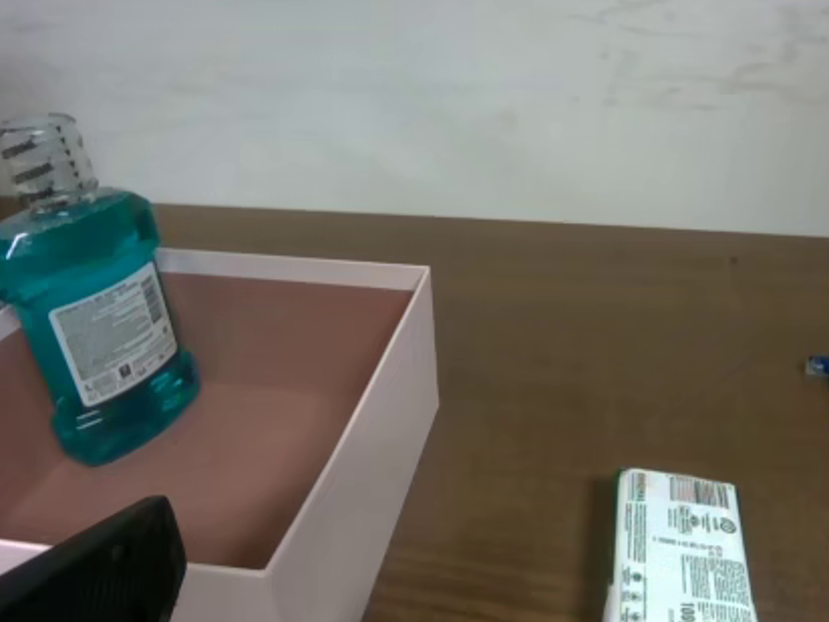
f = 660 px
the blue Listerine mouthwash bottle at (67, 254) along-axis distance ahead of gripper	0.209 metres.
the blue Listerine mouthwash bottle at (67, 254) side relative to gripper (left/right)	Left.
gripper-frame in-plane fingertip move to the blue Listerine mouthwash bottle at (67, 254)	Left 0.200 metres, down 0.038 metres.
